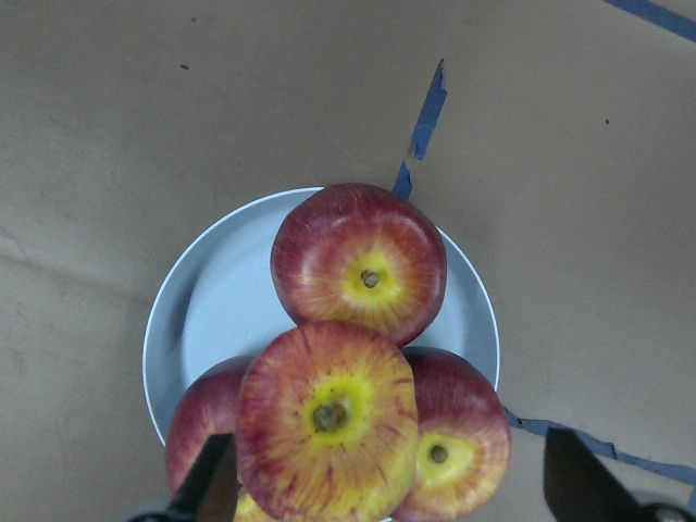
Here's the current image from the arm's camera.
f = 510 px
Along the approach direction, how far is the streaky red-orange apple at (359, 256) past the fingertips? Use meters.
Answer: 0.046
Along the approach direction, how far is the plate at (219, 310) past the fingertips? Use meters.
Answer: 0.107
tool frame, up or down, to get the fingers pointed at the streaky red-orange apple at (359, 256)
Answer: up
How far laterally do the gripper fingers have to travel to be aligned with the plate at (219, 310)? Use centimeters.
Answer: left by 8.2
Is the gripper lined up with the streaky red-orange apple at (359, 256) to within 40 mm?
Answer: No
